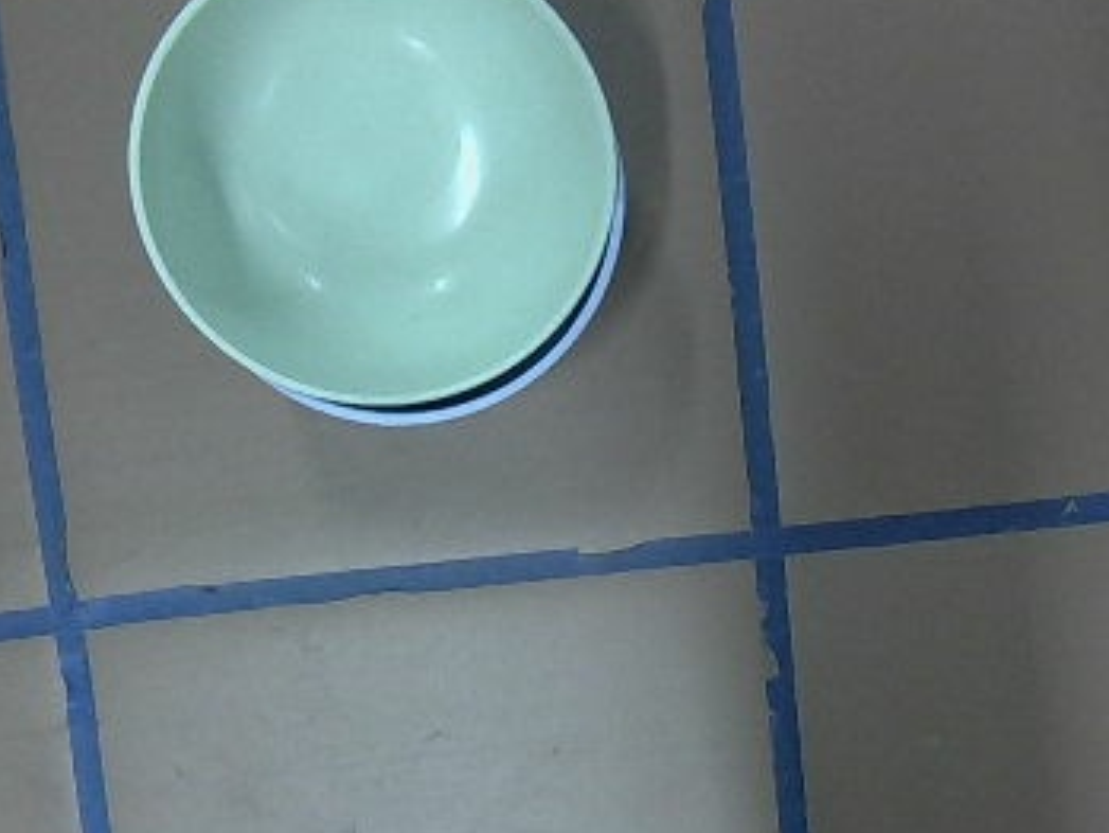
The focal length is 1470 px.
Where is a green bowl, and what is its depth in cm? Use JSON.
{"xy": [370, 135], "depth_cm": 47.4}
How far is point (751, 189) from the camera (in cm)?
49.2
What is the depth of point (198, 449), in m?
0.504
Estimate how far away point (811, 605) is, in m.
0.504
